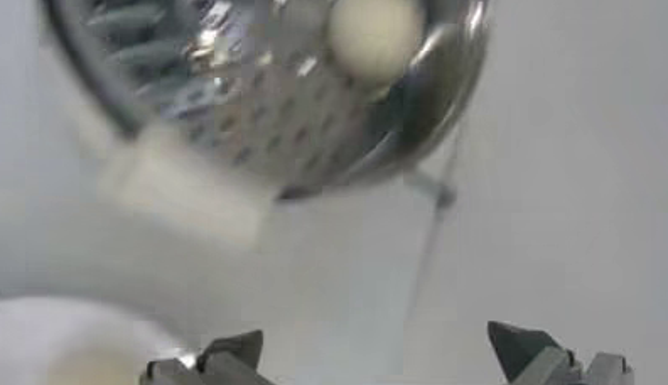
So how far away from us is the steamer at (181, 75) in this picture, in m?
0.365 m, roughly.

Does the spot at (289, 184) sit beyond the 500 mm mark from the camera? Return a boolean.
False

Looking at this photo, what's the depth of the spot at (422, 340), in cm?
Maybe 62.5 cm.

